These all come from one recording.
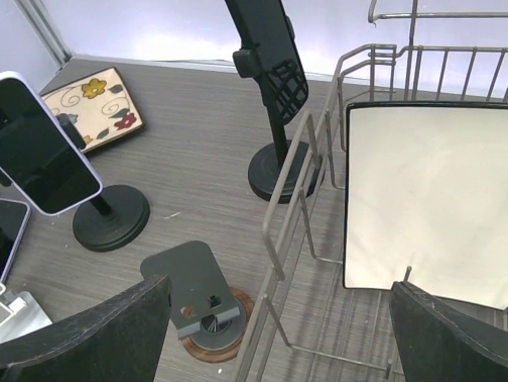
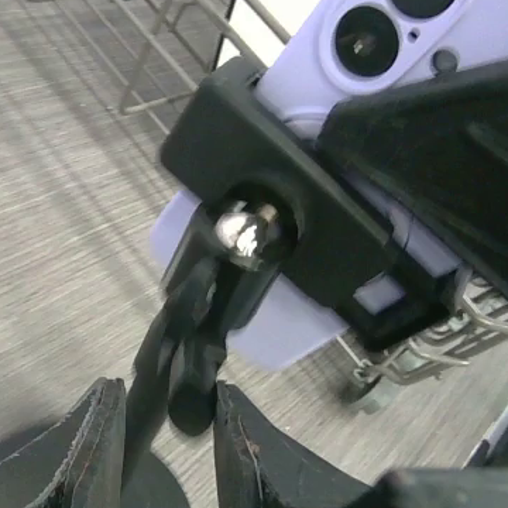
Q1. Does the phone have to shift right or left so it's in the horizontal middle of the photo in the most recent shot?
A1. Left

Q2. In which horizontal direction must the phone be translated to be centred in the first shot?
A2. Right

